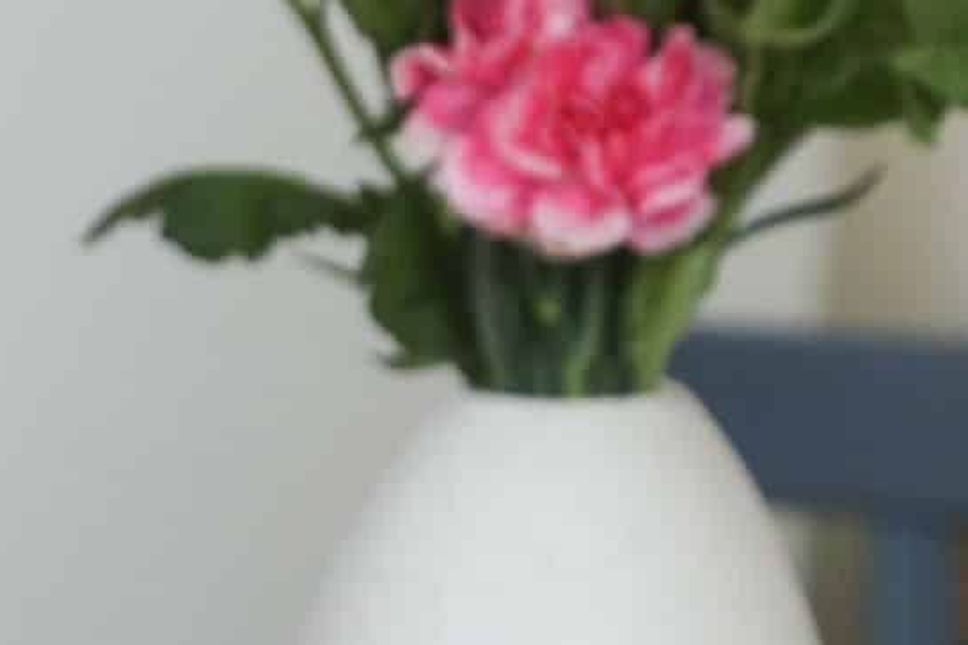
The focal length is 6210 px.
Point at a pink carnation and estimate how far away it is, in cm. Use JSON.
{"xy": [603, 144], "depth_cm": 108.0}
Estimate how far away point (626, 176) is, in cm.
108.4
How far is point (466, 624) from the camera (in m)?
1.12
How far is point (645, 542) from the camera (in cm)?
111.4
